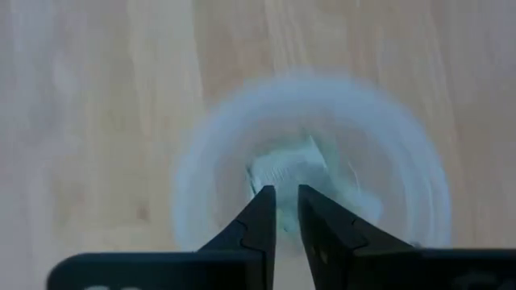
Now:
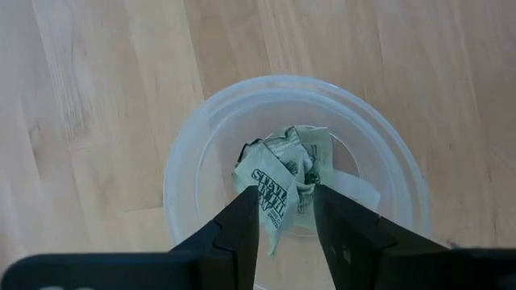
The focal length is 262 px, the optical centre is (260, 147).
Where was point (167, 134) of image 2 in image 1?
[160, 141]
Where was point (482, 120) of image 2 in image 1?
[461, 139]
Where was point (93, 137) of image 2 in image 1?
[65, 141]
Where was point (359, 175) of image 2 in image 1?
[359, 185]
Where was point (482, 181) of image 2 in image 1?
[463, 191]
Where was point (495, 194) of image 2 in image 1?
[474, 202]
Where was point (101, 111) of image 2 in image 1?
[81, 113]
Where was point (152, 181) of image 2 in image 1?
[135, 192]
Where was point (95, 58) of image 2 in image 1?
[82, 56]
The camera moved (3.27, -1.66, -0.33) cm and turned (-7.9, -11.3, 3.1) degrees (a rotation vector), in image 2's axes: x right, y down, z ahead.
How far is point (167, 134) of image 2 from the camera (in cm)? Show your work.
Same point in image 1: (160, 141)
Lens distortion: small
With the camera's turn undone = (160, 141) rotated by (7.9, 11.3, -3.1) degrees = (214, 110)
Parallax in x = 214 - 167 = 47 px
Pixels from centre = 214 - 260 = -46 px
Depth = (focal length × move right - pixels from centre × move ahead) / parallax = (262 × 3.27 - (-46) × (-0.33)) / 47 = (856.74 - 15.18) / 47 = 841.56 / 47 = 17.9 cm
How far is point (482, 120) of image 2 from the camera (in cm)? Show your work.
Same point in image 1: (461, 139)
Lens distortion: small
With the camera's turn undone = (461, 139) rotated by (7.9, 11.3, -3.1) degrees = (563, 82)
Parallax in x = 563 - 482 = 81 px
Pixels from centre = 563 - 260 = 303 px
Depth = (focal length × move right - pixels from centre × move ahead) / parallax = (262 × 3.27 - 303 × (-0.33)) / 81 = (856.74 - (-99.99)) / 81 = 956.73 / 81 = 11.8 cm
